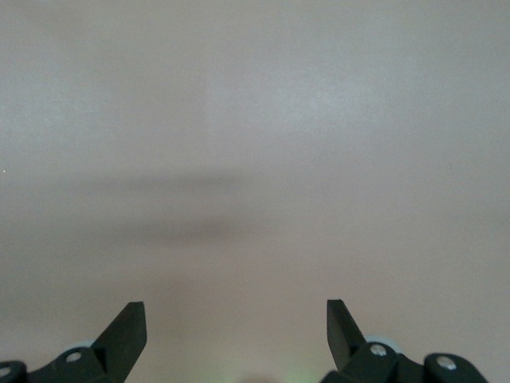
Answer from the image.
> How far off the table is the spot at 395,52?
0.0 cm
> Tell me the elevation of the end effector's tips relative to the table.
44.5 cm
